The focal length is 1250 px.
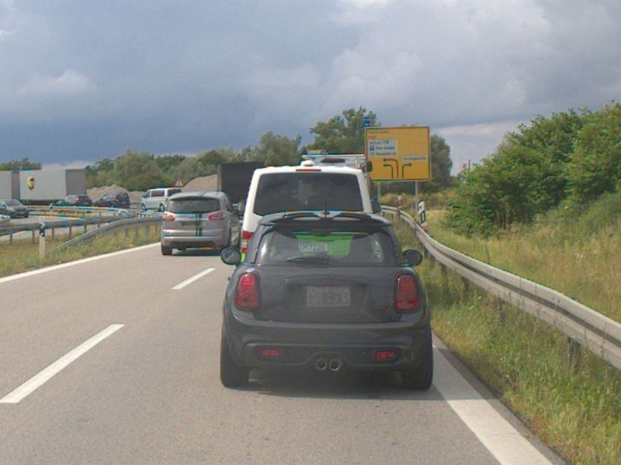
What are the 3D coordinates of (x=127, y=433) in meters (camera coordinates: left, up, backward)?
(1.21, -1.27, -8.24)

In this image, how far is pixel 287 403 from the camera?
9.78m

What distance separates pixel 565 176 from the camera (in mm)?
49392

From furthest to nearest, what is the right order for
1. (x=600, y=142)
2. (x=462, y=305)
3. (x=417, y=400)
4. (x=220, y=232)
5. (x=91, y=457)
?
(x=600, y=142), (x=220, y=232), (x=462, y=305), (x=417, y=400), (x=91, y=457)

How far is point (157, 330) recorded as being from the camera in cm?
1471

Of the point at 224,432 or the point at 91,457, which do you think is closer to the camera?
the point at 91,457

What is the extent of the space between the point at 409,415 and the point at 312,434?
112 cm

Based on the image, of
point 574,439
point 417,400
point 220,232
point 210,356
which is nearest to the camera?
point 574,439

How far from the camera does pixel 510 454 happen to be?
815 centimetres

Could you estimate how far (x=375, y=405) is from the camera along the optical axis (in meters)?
9.56

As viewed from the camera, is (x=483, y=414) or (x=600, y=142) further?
(x=600, y=142)

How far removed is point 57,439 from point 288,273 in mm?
2744

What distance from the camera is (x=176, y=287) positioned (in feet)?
69.7

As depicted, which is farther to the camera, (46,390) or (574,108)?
(574,108)

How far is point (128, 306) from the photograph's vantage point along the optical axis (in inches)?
702

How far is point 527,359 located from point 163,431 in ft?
13.2

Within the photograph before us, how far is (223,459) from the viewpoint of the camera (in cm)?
759

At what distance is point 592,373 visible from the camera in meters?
9.74

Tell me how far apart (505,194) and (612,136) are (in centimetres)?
878

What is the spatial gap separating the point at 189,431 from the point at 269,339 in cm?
187

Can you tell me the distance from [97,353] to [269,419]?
402 cm

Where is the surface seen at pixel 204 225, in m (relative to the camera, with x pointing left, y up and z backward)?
(2.72, 0.16, -32.09)

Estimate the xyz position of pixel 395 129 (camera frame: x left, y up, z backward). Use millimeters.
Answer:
(-5277, 6226, -79682)
